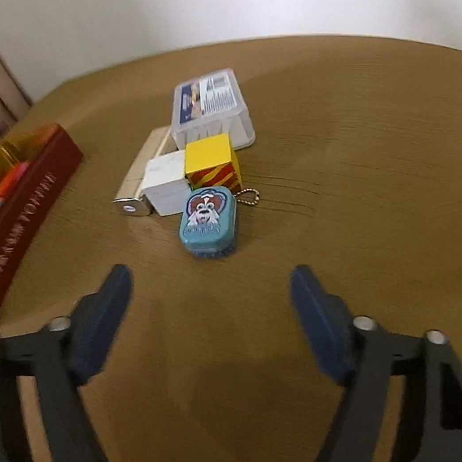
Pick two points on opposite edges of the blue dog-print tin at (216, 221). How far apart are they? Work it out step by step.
Real size ≈ 3.3 cm
Opposite edges: (181, 220), (236, 222)
Size in pixels = √((236 - 181)² + (222 - 220)²) = 55 px
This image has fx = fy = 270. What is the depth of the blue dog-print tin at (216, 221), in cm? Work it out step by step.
Distance from the camera = focal length · real size / size in pixels = 270 · 3.3 / 55 = 16.2 cm
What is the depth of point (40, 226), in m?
0.25
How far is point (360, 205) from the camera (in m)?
0.16
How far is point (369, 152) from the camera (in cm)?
18.7
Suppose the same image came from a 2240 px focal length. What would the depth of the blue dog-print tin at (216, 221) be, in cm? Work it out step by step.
Distance from the camera = focal length · real size / size in pixels = 2240 · 3.3 / 55 = 134.4 cm
